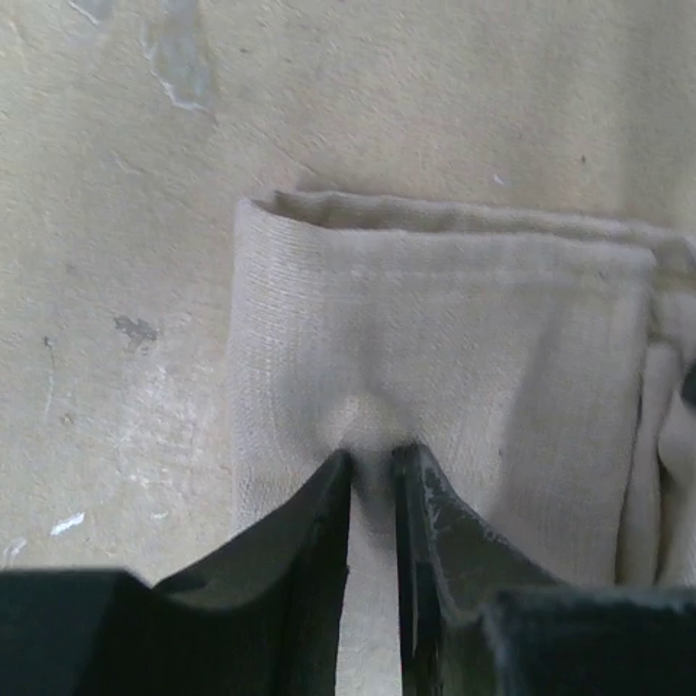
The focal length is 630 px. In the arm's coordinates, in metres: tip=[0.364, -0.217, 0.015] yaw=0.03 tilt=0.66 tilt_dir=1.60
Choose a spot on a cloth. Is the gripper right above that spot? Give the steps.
Cloth: pixel (485, 332)
Spot straight below the gripper: (383, 454)
Error right in the image ≈ 0.024 m
Error up in the image ≈ 0.030 m
Image right, in the arm's axes = (cos(yaw), sin(yaw)) = (cos(0.03), sin(0.03)) = (1.000, 0.030)
Image up, in the arm's axes = (-sin(yaw), cos(yaw)) = (-0.030, 1.000)
Move = error right × image right + error up × image up = 0.024 × (1.000, 0.030) + 0.030 × (-0.030, 1.000) = (0.023, 0.031) m
Target = tip + move = (0.364, -0.217) + (0.023, 0.031) = (0.387, -0.186) m
Distance to move = √(0.023² + 0.031²) = 0.039 m
Lined up (within 0.02 m)? 0.039 ≥ 0.02, so no
